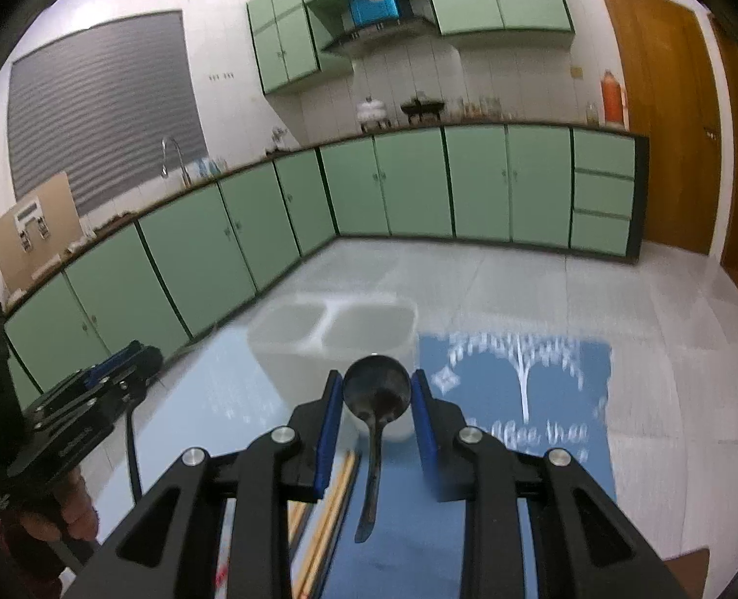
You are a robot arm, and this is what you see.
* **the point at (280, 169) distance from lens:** 6 feet
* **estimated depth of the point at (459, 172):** 5 feet
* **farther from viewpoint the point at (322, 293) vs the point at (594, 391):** the point at (322, 293)
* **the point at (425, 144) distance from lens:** 5 feet
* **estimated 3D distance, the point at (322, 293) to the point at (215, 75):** 6 feet
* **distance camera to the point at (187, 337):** 5 feet
